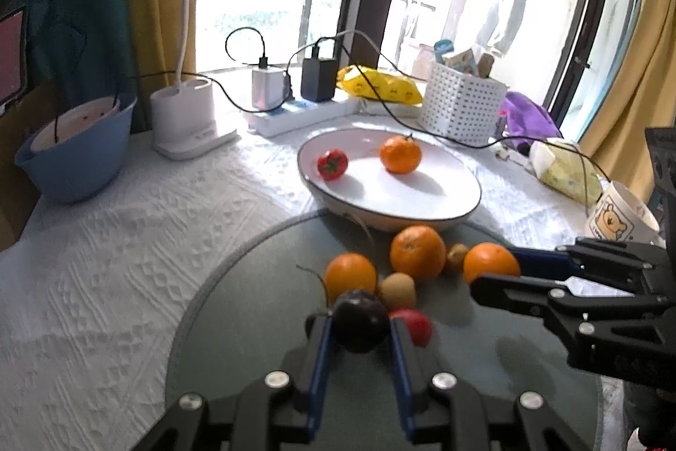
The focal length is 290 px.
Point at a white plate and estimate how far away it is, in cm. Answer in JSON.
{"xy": [442, 192], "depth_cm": 28.1}
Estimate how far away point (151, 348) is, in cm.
13.6
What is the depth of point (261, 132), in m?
0.33
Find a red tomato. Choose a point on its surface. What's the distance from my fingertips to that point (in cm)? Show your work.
Where the fingertips would meet: pixel (356, 330), depth ≈ 13.1 cm
Red tomato: pixel (418, 323), depth ≈ 15.1 cm
Ahead = object depth - fingertip depth = 15.1 - 13.1 = 2.0 cm
Right of the fingertips ≈ 3.4 cm
Down from the fingertips ≈ 0.2 cm
Total distance = √(ahead² + right² + down²) = √(2.0² + 3.4² + 0.2²) = 3.9 cm
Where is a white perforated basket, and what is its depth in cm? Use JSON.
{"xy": [462, 105], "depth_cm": 34.0}
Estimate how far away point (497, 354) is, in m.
0.17
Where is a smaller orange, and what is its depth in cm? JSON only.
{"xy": [486, 257], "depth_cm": 15.1}
